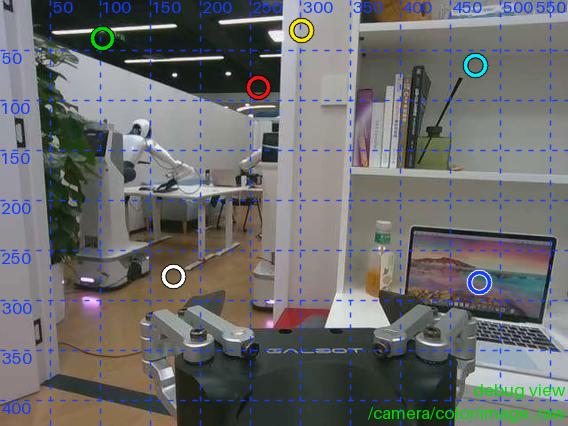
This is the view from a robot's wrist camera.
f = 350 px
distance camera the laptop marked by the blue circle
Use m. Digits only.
0.80
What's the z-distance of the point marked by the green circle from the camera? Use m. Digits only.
6.42
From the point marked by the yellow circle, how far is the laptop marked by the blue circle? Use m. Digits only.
0.90
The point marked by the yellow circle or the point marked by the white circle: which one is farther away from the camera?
point marked by the white circle
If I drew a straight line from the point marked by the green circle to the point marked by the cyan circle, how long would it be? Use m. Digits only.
7.30
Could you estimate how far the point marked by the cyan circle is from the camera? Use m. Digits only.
0.99
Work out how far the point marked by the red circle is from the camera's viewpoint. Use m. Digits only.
5.97
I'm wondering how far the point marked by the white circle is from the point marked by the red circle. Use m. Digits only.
4.00
